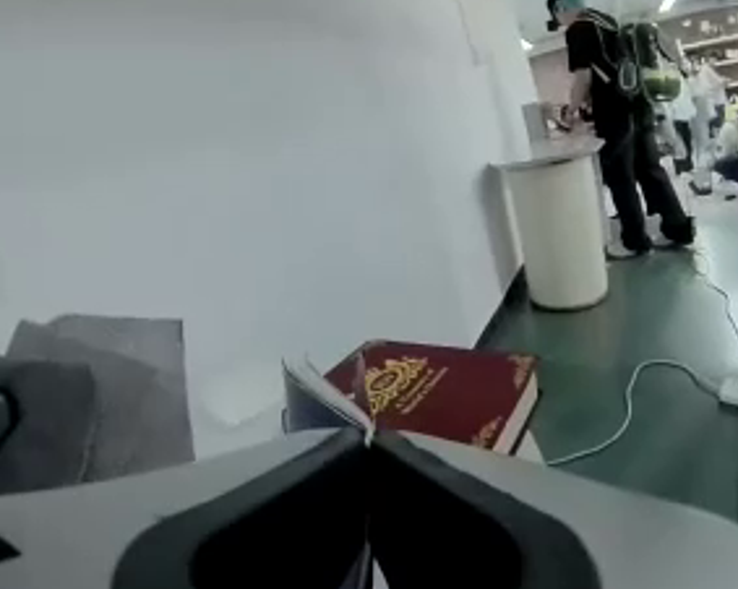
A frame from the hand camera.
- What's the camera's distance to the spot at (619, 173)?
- 186.0 centimetres
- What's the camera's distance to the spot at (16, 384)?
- 15.9 centimetres
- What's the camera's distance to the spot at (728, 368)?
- 106.1 centimetres
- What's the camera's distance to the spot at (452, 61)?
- 169.7 centimetres
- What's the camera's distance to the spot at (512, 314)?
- 193.4 centimetres
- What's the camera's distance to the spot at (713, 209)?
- 246.8 centimetres
